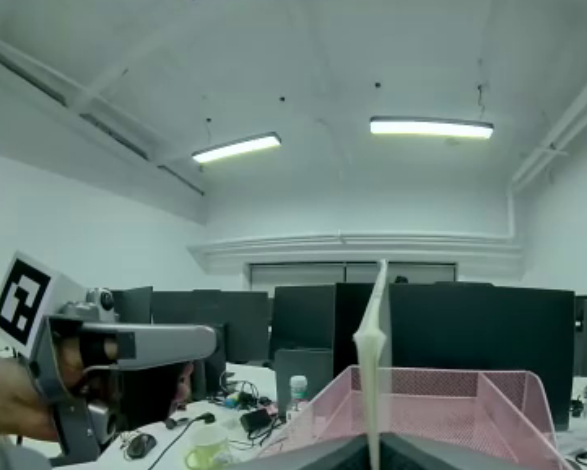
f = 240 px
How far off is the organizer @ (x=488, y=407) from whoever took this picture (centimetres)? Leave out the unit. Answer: 20.4
